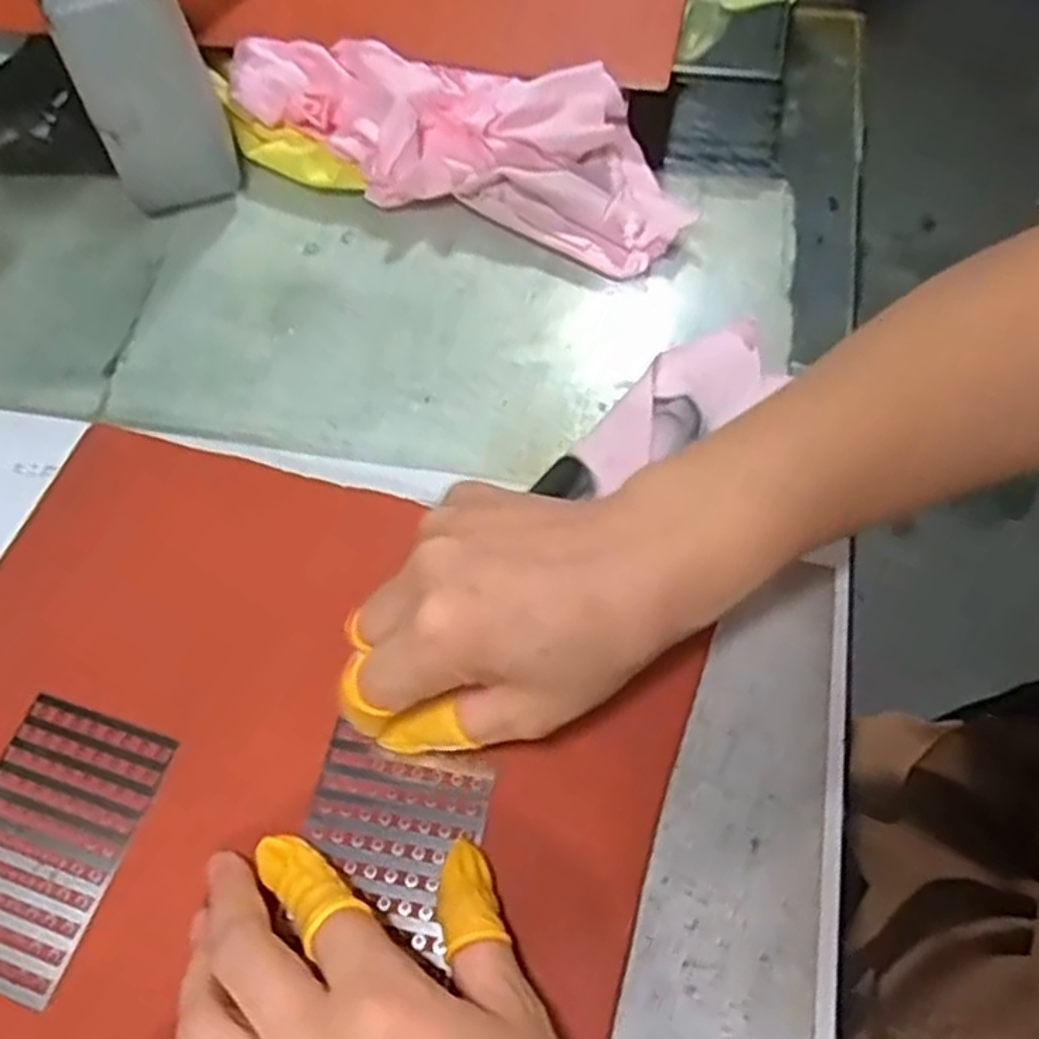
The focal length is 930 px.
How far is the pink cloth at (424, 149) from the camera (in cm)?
44.4
